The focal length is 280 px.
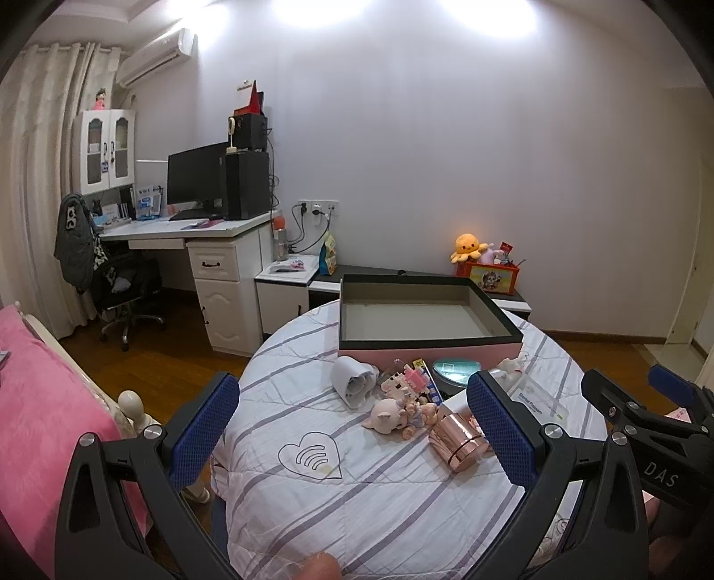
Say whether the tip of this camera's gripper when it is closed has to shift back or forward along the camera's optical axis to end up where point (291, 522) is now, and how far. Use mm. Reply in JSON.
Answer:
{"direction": "forward", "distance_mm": 46}

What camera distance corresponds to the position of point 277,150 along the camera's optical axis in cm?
146.6

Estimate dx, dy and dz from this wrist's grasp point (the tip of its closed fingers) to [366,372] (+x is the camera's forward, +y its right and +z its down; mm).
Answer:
(180, 19, 57)

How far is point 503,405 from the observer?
7.8 centimetres

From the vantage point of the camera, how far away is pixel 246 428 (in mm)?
273

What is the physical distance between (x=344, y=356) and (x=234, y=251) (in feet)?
3.378

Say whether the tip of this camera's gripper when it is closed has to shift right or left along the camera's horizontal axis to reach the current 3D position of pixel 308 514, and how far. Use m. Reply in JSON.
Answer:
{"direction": "left", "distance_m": 0.038}

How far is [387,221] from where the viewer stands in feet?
5.079

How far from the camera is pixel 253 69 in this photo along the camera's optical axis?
1247 mm

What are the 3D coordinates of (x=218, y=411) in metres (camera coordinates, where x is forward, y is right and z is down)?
(0.085, -0.048, 0.043)

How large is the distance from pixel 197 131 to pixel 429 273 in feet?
6.143

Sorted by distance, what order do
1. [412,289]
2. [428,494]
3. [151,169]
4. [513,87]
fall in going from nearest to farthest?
1. [428,494]
2. [412,289]
3. [513,87]
4. [151,169]

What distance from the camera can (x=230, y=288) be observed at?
127.3cm

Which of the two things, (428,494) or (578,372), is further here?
(578,372)

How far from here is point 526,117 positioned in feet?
3.661

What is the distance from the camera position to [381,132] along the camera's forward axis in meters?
1.338

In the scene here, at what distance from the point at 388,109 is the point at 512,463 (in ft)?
5.343

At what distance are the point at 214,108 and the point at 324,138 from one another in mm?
862

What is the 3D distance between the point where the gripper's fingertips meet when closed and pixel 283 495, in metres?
0.182

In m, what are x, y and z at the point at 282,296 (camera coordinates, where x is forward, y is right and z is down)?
(1.418, -0.358, 0.018)

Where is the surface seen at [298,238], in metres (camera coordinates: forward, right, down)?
(1.663, -0.322, -0.341)

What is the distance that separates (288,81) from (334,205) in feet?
2.817

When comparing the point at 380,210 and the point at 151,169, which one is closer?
the point at 380,210

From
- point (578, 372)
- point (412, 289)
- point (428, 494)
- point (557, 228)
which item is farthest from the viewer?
point (557, 228)

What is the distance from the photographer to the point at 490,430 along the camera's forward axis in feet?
0.270

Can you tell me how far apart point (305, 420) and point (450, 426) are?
163 mm

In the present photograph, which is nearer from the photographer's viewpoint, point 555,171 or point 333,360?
point 333,360
